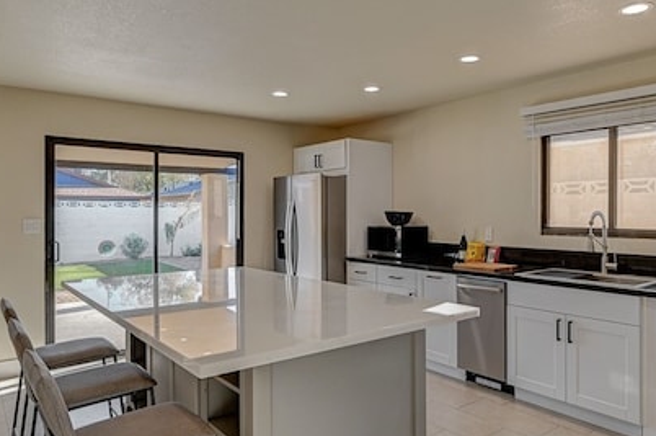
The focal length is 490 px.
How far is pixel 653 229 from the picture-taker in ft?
10.5

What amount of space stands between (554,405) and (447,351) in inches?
35.2

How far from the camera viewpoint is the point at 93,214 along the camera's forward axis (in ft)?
15.6

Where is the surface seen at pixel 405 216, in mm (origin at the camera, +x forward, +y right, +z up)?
(4647, 748, 18)

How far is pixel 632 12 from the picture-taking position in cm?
243

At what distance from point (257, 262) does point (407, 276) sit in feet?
6.87

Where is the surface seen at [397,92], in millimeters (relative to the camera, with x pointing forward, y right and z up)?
(4279, 618, 1104)

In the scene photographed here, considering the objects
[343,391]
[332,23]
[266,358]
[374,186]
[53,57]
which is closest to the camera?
[266,358]

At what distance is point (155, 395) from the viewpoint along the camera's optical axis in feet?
9.52

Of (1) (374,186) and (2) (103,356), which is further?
(1) (374,186)

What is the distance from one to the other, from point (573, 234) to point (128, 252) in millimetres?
3998

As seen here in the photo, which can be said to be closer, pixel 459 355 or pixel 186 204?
pixel 459 355

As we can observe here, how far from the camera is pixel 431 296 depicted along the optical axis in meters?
3.97

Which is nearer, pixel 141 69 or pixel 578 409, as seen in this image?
pixel 578 409

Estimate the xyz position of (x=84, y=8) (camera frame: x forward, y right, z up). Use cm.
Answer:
(260, -122, 106)

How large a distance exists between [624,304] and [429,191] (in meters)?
2.38

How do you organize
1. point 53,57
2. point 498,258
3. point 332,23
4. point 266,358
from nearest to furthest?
point 266,358 → point 332,23 → point 53,57 → point 498,258

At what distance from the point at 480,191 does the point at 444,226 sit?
0.53 meters

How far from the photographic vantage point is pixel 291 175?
5.69 meters

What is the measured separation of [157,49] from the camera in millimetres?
3219

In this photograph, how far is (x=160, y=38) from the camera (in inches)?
118

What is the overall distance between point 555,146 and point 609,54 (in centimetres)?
85

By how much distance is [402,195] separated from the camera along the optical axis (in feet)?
17.1
